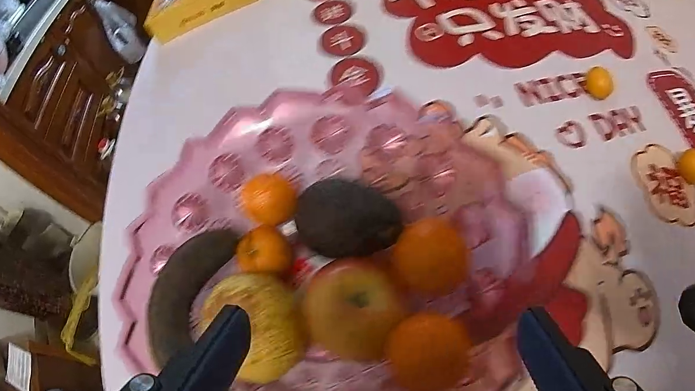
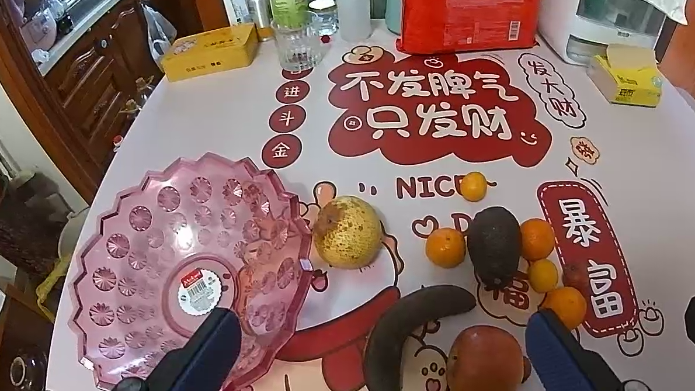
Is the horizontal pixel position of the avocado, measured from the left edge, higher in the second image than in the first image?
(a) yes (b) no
a
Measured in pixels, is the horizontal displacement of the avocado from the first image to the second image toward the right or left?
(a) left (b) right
b
